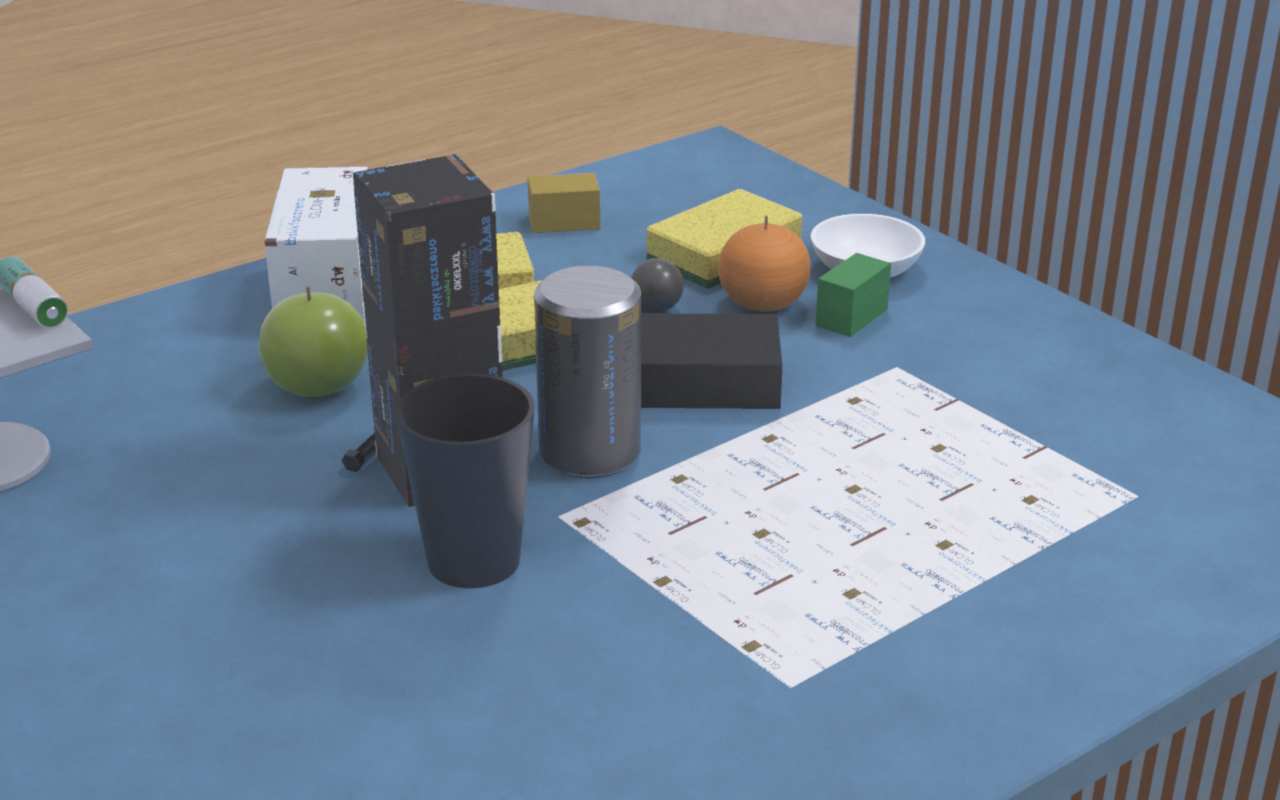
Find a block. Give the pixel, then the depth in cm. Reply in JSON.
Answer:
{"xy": [853, 294], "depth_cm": 131.0}

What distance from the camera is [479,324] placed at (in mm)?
1098

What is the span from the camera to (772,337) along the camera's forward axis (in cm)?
125.6

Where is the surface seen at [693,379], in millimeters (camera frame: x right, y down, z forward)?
(36, -14, 1230)

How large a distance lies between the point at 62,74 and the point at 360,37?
0.672m

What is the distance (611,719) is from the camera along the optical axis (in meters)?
0.968

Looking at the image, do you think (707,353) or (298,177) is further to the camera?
(298,177)

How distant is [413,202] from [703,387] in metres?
0.273

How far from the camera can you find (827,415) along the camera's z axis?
123.4 cm

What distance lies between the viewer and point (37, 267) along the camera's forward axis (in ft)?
10.620

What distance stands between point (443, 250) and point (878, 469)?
12.53 inches

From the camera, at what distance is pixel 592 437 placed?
114.7 cm

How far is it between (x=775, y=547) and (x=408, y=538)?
222mm

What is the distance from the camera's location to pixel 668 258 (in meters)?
1.414

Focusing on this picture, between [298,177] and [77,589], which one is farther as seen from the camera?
[298,177]

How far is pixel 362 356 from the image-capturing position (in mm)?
1239

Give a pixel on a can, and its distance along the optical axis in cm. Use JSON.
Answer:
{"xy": [588, 370], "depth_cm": 112.3}

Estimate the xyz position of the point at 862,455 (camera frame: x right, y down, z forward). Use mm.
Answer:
(144, 36, 1191)

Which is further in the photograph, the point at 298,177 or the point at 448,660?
the point at 298,177
